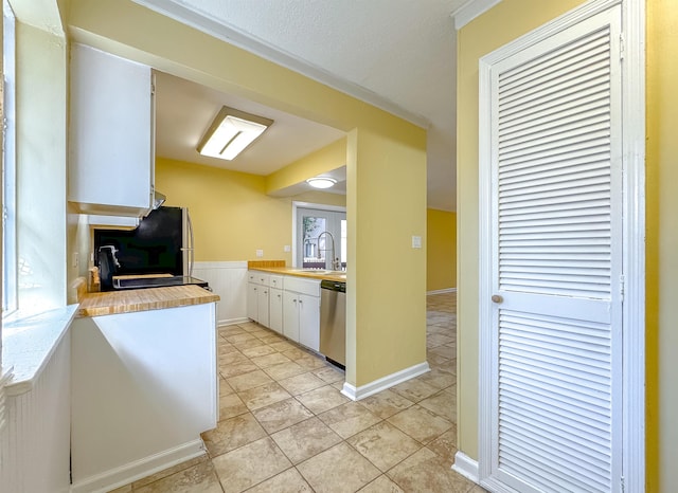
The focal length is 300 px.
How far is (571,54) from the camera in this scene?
1.16 metres

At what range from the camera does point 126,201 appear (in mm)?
1557

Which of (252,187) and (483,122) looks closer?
(483,122)

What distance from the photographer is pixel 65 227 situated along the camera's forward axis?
1.30m

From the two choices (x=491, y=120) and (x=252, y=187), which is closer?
(x=491, y=120)

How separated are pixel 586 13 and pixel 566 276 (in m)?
1.01

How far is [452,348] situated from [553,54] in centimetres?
302

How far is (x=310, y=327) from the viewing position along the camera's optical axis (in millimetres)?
3129

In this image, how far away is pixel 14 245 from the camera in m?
1.19

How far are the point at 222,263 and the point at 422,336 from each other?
297 cm

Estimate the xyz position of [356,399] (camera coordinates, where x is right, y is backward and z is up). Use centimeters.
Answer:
(13, -224, -116)

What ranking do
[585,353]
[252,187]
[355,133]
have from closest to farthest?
[585,353], [355,133], [252,187]

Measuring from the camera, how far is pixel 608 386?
1.07 metres

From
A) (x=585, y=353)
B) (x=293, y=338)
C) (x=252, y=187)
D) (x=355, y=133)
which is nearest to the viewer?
(x=585, y=353)

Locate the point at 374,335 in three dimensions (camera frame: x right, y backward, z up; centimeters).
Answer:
(29, -239, -72)

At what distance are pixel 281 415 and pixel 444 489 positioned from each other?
109cm

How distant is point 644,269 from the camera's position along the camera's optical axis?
1.01 metres

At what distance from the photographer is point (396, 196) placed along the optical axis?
259 cm

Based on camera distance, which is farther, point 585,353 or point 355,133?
point 355,133

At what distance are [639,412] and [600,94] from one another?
1.14 metres

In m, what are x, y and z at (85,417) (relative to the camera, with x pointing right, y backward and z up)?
(-1.17, -1.37, -0.79)

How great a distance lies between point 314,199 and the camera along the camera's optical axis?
16.7 feet

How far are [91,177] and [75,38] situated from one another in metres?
0.64
